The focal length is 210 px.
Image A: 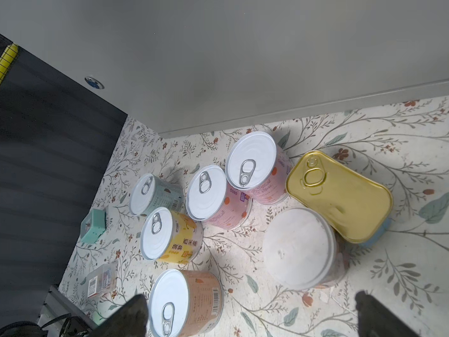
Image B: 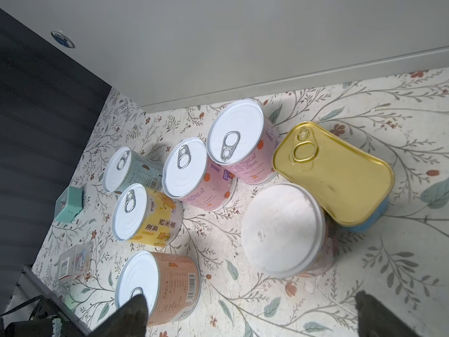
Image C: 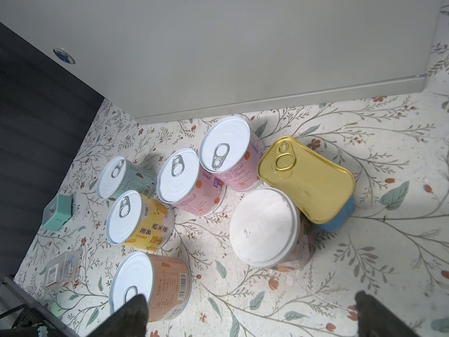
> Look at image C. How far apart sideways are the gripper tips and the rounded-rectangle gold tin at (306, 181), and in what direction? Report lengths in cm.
5.4 right
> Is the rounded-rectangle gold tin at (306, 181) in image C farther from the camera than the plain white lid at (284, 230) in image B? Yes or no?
yes
